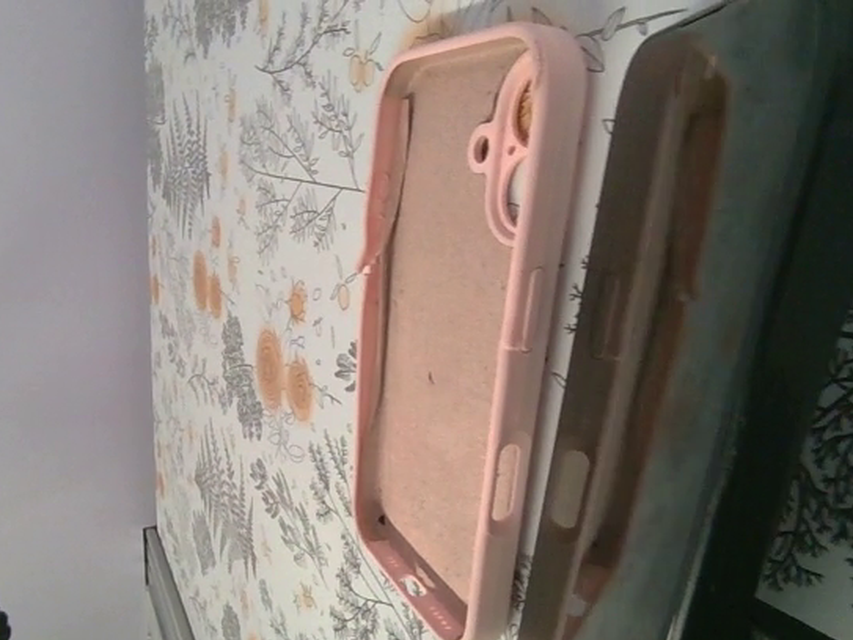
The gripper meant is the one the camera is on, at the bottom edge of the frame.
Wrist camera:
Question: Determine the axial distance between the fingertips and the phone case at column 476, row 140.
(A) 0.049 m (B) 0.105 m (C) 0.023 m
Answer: B

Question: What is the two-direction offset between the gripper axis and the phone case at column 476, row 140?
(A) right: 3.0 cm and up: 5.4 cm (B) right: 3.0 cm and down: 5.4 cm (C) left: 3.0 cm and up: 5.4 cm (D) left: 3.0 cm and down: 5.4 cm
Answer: A

